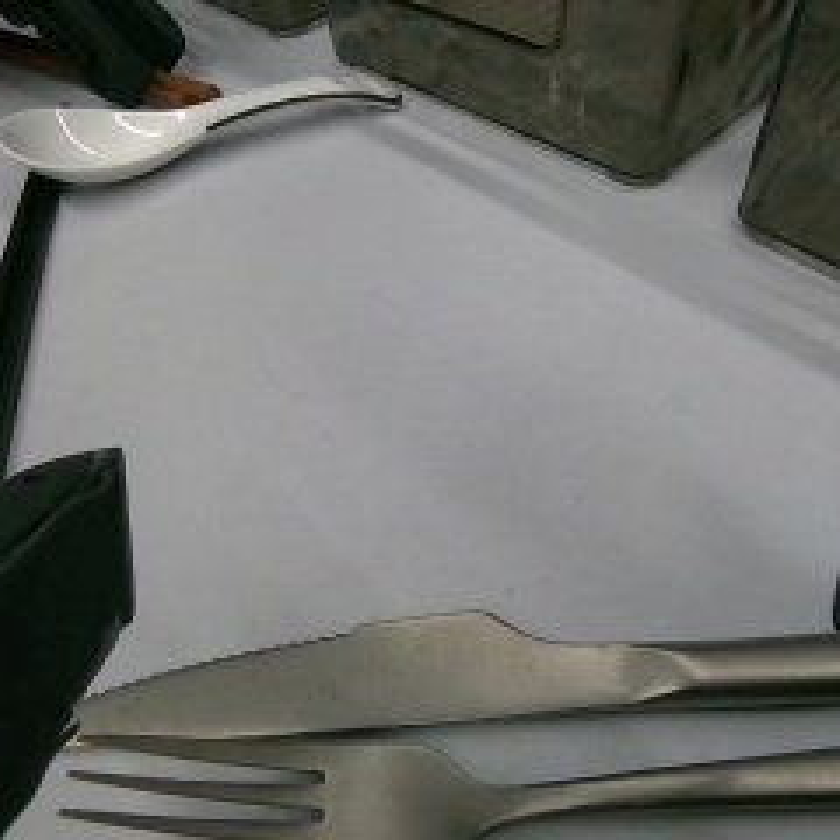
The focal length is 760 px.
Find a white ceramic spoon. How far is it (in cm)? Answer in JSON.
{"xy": [82, 145], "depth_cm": 25.4}
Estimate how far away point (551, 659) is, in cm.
13.7
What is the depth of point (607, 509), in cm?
15.7
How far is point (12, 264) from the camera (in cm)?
23.2
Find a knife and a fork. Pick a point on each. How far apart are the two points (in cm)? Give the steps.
Knife: at (435, 670), depth: about 13.9 cm
Fork: at (383, 792), depth: about 12.6 cm
Gap across the image: about 1.9 cm
Depth gap = 13.9 - 12.6 = 1.3 cm
Total distance = sqrt(gap across the image^2 + depth gap^2) = sqrt(1.9^2 + 1.3^2) = 2.3 cm
